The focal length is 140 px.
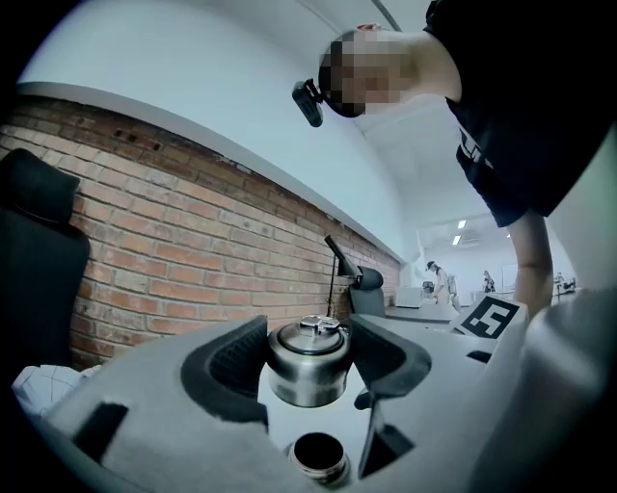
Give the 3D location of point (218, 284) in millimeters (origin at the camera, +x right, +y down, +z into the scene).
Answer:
(-329, 141, 464)

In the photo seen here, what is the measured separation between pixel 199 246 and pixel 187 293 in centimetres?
16.5

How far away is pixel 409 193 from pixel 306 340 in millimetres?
3354

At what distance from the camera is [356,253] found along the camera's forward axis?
120.3 centimetres

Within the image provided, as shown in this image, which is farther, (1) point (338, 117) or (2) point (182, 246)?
(1) point (338, 117)

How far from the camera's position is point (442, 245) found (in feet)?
8.616

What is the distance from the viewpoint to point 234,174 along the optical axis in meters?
0.549

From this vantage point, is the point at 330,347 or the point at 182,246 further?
the point at 182,246

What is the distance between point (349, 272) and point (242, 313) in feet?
1.853

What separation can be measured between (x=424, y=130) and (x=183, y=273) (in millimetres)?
2845

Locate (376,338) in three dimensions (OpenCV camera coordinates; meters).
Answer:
(0.042, 0.060, 0.079)

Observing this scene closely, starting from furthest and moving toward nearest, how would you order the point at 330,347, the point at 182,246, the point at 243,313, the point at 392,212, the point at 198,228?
the point at 392,212 → the point at 243,313 → the point at 198,228 → the point at 182,246 → the point at 330,347

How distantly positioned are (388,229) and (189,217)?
5.636 feet

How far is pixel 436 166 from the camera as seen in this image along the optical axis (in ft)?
6.154

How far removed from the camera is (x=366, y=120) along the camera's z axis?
1446 mm

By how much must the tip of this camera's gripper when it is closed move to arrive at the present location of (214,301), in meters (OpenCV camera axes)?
(-0.346, 0.147, 0.333)

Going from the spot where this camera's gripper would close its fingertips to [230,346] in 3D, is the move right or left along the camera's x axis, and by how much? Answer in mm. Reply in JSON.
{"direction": "left", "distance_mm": 53}

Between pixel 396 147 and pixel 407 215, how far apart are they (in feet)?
4.124

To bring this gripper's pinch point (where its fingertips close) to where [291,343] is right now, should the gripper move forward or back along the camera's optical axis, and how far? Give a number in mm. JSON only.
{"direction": "back", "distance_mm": 17}

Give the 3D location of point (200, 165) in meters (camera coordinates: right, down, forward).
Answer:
(-0.430, -0.316, 0.446)

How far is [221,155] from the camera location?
0.494 meters

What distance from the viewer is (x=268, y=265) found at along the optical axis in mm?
623

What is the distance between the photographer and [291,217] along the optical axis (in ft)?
2.460

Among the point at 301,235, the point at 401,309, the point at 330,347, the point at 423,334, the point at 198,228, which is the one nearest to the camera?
the point at 423,334

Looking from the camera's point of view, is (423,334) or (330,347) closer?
(423,334)

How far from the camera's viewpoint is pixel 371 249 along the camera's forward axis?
1466mm

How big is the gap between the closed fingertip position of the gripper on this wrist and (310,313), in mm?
727
